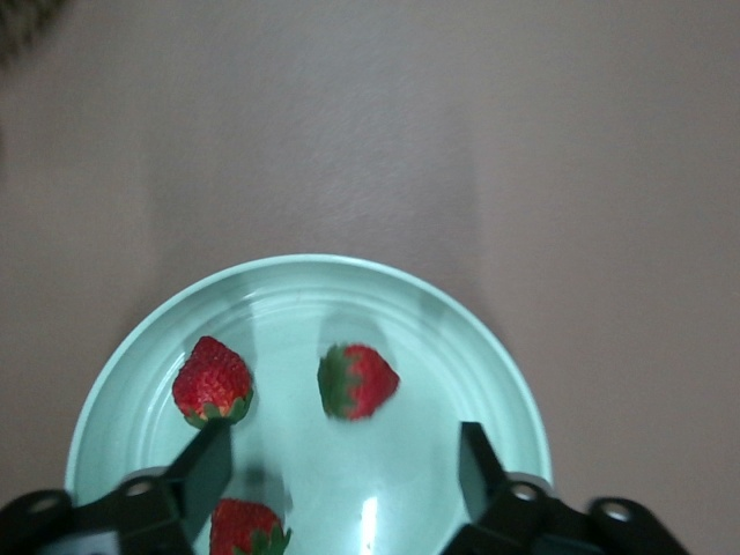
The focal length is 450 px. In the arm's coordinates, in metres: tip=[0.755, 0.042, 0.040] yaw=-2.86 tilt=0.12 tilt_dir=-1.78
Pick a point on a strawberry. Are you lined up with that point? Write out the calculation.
Strawberry: pixel (359, 380)
Going straight down, the gripper lands at: (346, 419)
Gap right in the image ≈ 0.006 m
Gap up in the image ≈ 0.023 m
Image right, in the arm's axes = (cos(yaw), sin(yaw)) = (cos(-2.86), sin(-2.86)) = (-0.961, -0.278)
Image up, in the arm's axes = (-sin(yaw), cos(yaw)) = (0.278, -0.961)
Move = gap right · image right + gap up · image up = 0.006 · (-0.961, -0.278) + 0.023 · (0.278, -0.961) = (0.001, -0.024) m
Goal = tip + move = (0.755, 0.042) + (0.001, -0.024) = (0.756, 0.018) m
Distance to move = √(0.001² + (-0.024)²) = 0.024 m
Lined up (within 0.02 m)? 0.024 ≥ 0.02, so no
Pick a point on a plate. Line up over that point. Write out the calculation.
Plate: pixel (368, 486)
Going straight down, the gripper lands at: (346, 419)
Gap right in the image ≈ 0.010 m
Gap up in the image ≈ -0.031 m
Image right, in the arm's axes = (cos(yaw), sin(yaw)) = (cos(-2.86), sin(-2.86)) = (-0.961, -0.278)
Image up, in the arm's axes = (-sin(yaw), cos(yaw)) = (0.278, -0.961)
Move = gap right · image right + gap up · image up = 0.010 · (-0.961, -0.278) + (-0.031) · (0.278, -0.961) = (-0.018, 0.027) m
Goal = tip + move = (0.755, 0.042) + (-0.018, 0.027) = (0.737, 0.069) m
Distance to move = √((-0.018)² + 0.027²) = 0.032 m
Lined up before moving (within 0.02 m)? 0.032 ≥ 0.02, so no
